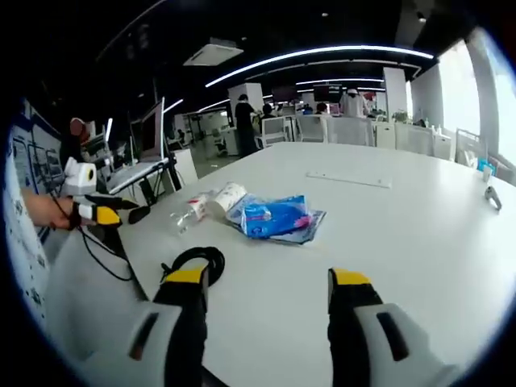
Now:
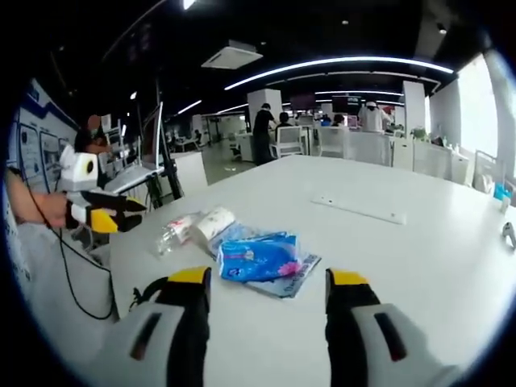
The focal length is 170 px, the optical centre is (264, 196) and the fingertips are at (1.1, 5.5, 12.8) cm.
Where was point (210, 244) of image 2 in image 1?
[227, 215]
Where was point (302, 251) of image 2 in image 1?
[310, 208]
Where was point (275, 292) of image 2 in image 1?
[294, 240]
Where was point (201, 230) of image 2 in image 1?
[219, 203]
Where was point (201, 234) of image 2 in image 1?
[218, 207]
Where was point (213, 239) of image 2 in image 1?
[230, 210]
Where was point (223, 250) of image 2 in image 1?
[246, 212]
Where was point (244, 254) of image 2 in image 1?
[263, 215]
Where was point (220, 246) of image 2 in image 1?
[243, 210]
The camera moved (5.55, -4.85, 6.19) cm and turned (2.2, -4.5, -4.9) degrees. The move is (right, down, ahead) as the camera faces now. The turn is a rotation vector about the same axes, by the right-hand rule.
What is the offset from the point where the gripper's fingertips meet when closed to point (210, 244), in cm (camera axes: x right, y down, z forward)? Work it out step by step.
Same point in image 1: (227, 215)
Lens distortion: too large to triangulate
Estimated depth ≈ 33.3 cm
Right of the camera ≈ -11.5 cm
Down from the camera ≈ 10.2 cm
From the fingertips = (right, down, depth) - fingertips = (-11.5, 10.2, 33.3) - (1.1, 5.5, 12.8) = (-12.6, 4.7, 20.5) cm
If I closed now, would that point be between the fingertips? no
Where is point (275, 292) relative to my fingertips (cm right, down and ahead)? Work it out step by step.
Same point in image 1: (294, 240)
Lens distortion: too large to triangulate
Estimated depth ≈ 22.6 cm
Right of the camera ≈ 1.6 cm
Down from the camera ≈ 14.5 cm
From the fingertips = (right, down, depth) - fingertips = (1.6, 14.5, 22.6) - (1.1, 5.5, 12.8) = (0.5, 9.0, 9.8) cm
If I closed now, would that point be between the fingertips? no
